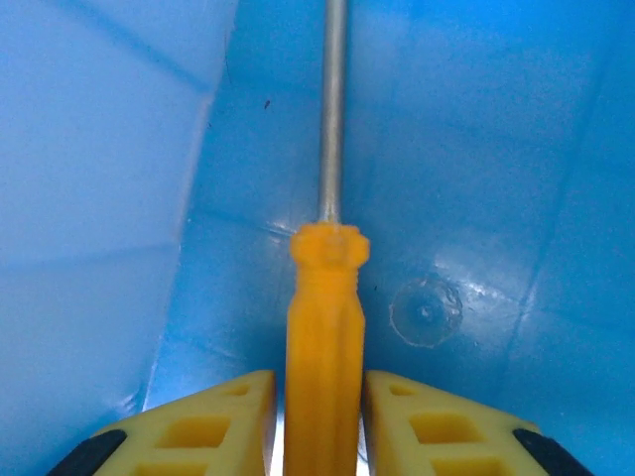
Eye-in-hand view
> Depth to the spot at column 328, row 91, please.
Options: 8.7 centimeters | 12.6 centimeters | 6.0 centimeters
8.7 centimeters
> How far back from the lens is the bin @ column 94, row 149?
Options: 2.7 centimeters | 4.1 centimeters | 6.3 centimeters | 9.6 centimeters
6.3 centimeters
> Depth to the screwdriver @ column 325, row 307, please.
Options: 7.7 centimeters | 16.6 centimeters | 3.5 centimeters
7.7 centimeters
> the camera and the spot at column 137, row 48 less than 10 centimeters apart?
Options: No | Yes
Yes
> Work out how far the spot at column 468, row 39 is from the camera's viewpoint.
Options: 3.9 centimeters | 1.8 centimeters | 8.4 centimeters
8.4 centimeters
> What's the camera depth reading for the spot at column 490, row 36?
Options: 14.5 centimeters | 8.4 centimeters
8.4 centimeters
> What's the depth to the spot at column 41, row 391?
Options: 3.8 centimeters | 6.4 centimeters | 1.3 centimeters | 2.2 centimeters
6.4 centimeters
